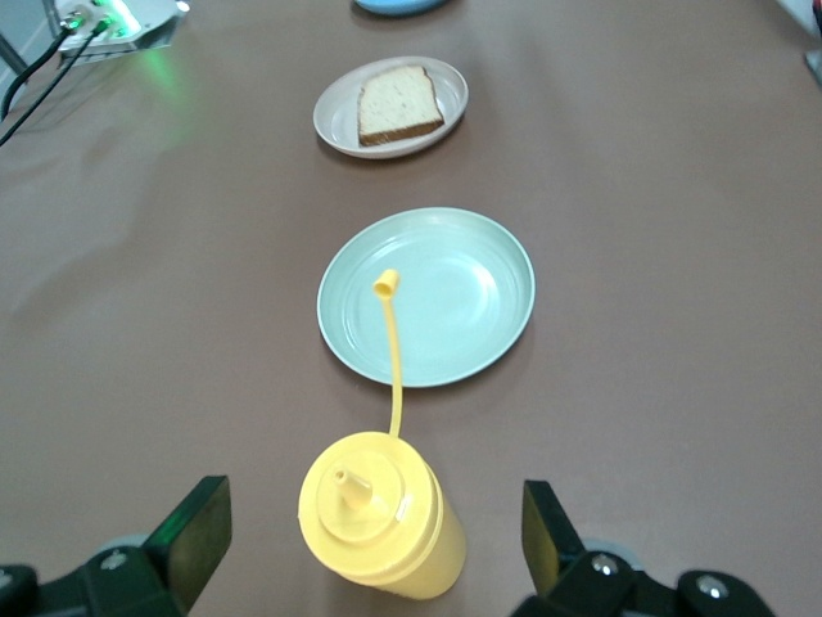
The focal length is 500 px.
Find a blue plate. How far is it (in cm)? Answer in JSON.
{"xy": [464, 301], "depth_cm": 46.0}
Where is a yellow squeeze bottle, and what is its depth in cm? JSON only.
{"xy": [380, 526], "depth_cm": 20.2}
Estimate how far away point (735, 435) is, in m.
0.360
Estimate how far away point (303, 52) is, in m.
0.795
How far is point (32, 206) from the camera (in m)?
0.677
